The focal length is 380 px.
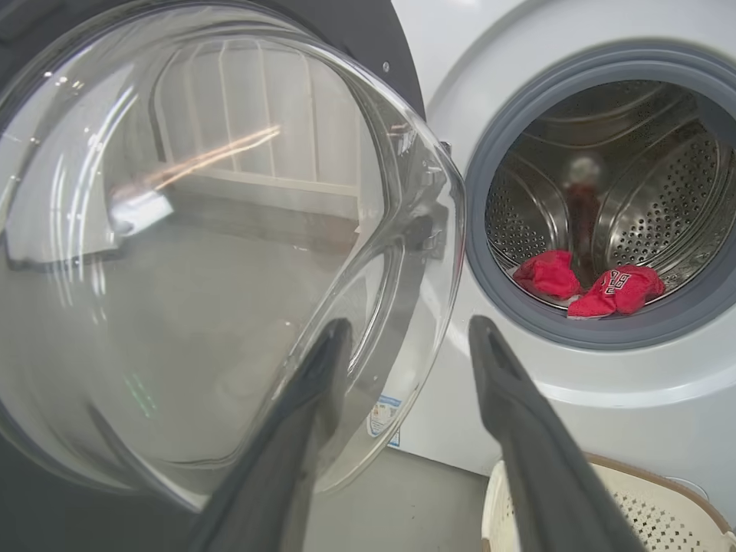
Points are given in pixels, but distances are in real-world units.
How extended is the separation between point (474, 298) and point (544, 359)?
0.13 m

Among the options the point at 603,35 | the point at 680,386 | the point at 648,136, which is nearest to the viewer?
the point at 603,35

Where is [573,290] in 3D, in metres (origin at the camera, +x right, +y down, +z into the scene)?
(0.292, 0.023, 0.503)

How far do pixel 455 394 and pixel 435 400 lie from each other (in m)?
0.04

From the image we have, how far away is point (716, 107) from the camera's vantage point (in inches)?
12.56

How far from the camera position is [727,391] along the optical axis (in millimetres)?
388

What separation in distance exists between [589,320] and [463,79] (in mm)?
345

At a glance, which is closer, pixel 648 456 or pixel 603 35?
pixel 603 35

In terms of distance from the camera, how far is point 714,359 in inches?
15.54

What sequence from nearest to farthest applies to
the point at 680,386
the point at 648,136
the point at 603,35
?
1. the point at 603,35
2. the point at 680,386
3. the point at 648,136

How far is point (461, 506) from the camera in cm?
57.8

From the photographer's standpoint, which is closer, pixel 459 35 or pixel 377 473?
pixel 459 35

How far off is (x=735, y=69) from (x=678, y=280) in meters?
0.25

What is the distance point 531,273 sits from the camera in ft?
1.73

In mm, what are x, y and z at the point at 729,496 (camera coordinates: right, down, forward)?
(489, 302, 441)

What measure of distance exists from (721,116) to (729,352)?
0.27m

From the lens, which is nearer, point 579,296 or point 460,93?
point 460,93

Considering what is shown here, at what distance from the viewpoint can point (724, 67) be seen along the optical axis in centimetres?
29.1

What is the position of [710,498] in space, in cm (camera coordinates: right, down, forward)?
(47.2, 31.1, 45.5)

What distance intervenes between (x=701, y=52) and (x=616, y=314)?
314 mm

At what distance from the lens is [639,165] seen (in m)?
0.59

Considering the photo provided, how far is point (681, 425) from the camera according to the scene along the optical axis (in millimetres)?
429

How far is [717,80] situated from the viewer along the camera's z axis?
0.971 feet
